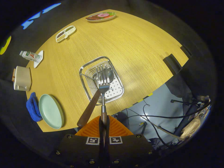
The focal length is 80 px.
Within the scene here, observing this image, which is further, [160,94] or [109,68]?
[160,94]

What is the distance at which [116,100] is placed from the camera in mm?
240

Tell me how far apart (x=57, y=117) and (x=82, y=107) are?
163 mm

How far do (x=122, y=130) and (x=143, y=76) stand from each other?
0.662 ft

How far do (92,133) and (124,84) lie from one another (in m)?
0.192

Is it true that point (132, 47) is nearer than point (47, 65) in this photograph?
Yes

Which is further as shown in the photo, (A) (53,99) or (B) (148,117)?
(B) (148,117)

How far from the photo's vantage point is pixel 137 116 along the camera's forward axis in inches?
35.66

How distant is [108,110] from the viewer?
23.8 cm

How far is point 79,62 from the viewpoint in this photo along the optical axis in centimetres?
27.9

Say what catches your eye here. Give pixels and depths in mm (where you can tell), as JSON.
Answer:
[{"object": "silver wire cutlery holder", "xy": [101, 79]}, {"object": "yellow wooden tabletop", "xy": [135, 46], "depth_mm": 253}, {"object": "dark brown wooden handle", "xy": [91, 106]}]

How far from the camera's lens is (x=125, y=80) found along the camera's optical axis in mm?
244

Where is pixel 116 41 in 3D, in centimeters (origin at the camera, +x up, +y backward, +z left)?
(19.8, -26.7, -2.3)

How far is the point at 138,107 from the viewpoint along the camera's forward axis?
916 millimetres

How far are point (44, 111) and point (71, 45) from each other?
0.434 m

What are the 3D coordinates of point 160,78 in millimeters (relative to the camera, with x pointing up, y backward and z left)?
(22, -227, -167)

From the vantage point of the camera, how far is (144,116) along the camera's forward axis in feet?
2.936

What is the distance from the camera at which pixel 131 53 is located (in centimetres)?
25.2
